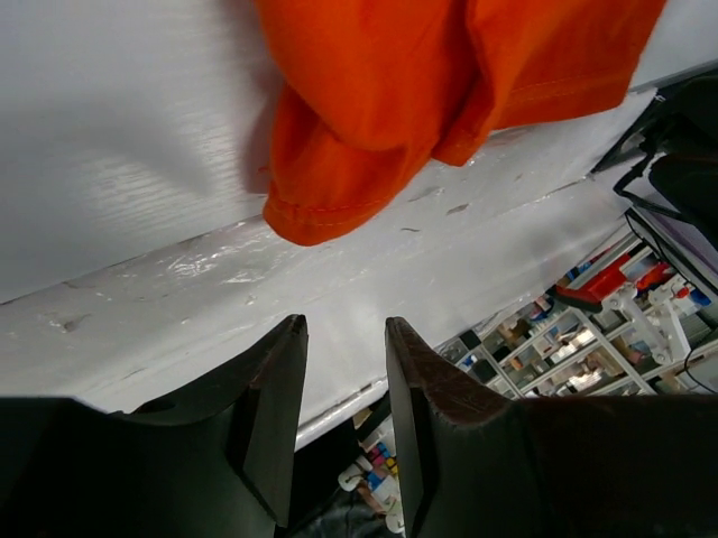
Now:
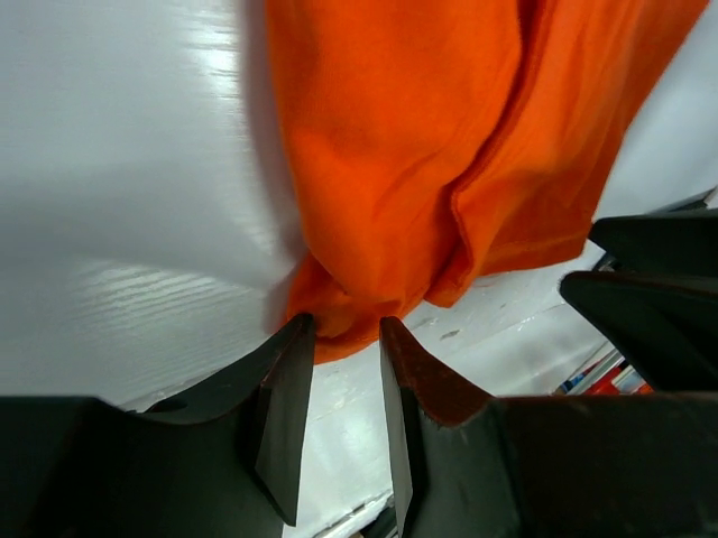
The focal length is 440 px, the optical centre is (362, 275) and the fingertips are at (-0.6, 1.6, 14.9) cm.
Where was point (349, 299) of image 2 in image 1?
[342, 150]
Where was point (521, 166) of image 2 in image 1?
out of view
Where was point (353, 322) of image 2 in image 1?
[349, 184]
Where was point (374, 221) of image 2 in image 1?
[367, 32]
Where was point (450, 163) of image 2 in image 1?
out of view
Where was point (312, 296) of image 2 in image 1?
[296, 152]
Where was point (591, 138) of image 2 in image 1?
out of view
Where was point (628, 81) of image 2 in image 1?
out of view
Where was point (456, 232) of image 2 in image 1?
[472, 59]
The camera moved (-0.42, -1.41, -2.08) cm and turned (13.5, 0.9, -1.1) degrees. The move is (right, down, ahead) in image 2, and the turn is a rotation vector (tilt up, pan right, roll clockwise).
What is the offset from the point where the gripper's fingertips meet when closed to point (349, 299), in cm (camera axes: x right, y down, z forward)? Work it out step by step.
Match in image 1: (342, 150)
Lens distortion: small
Without the rotation = (342, 150) rotated by (-13.5, -0.9, 1.1) degrees = (337, 256)
Parallax in y = 256 - 299 = -43 px
Pixels from centre = 256 - 275 = -19 px
Depth = (focal length * move down - pixels from centre * move ahead) / parallax = (440 * (-1.41) - (-19) * (-2.08)) / (-43) = (-620.4 - 39.52) / (-43) = -659.92 / (-43) = 15.3 cm
Right of the camera = (x - centre x) * depth / focal length = (349 - 362) * 15.3 / 440 = -0.5 cm
Down from the camera = (y - centre y) * depth / focal length = (299 - 275) * 15.3 / 440 = 0.8 cm
Offset = (right, down, depth) - fingertips = (-0.5, 0.8, 15.3) - (-0.6, 1.6, 14.9) = (0.1, -0.8, 0.4) cm
Between the fingers? maybe
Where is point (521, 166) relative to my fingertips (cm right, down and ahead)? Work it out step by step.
Match in image 1: out of view, so can't triangulate
Depth by eye ~ 15.2 cm
Right of the camera = (x - centre x) * depth / focal length = (521 - 362) * 15.2 / 440 = 5.5 cm
Down from the camera = (y - centre y) * depth / focal length = (166 - 275) * 15.2 / 440 = -3.8 cm
Offset = (right, down, depth) - fingertips = (5.5, -3.8, 15.2) - (-0.6, 1.6, 14.9) = (6.1, -5.4, 0.3) cm
Between the fingers? no
